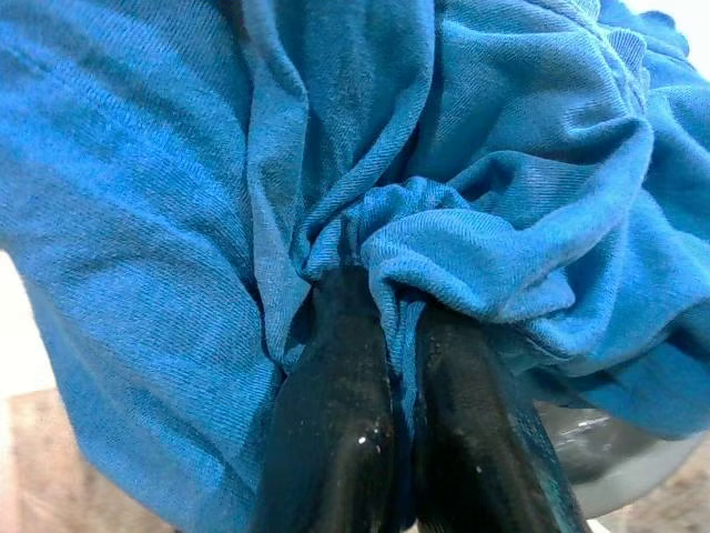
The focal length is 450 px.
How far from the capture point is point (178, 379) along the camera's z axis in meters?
0.076

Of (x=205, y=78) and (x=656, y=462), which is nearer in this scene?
(x=205, y=78)

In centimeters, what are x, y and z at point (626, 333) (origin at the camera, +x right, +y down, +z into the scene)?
(5.2, 1.3, 8.7)

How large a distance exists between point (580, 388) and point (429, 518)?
0.063 metres

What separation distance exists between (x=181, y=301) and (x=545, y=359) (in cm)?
6.7

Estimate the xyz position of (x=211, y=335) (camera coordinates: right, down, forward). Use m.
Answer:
(-0.026, 0.012, 0.079)

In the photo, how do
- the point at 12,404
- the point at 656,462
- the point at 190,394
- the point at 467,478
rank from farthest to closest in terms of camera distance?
the point at 12,404 → the point at 656,462 → the point at 190,394 → the point at 467,478

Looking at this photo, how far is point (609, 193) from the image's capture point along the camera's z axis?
7.7 cm

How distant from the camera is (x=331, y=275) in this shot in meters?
0.089

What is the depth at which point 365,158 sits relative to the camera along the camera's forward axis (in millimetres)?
92

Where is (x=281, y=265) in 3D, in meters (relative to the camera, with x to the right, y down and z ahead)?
(-0.015, 0.000, 0.086)

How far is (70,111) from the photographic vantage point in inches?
2.93

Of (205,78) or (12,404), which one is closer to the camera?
(205,78)

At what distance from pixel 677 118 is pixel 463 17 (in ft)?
0.186

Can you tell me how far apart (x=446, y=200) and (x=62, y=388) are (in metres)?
0.091

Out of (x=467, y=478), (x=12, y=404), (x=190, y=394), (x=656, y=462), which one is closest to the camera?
(x=467, y=478)

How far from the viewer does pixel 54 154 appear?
0.074 m

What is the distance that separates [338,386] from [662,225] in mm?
77

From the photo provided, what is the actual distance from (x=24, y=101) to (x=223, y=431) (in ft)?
0.211

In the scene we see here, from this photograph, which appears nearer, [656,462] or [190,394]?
[190,394]

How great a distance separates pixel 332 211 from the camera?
0.095 metres

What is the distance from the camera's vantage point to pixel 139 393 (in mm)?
82

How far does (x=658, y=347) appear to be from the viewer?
95 millimetres
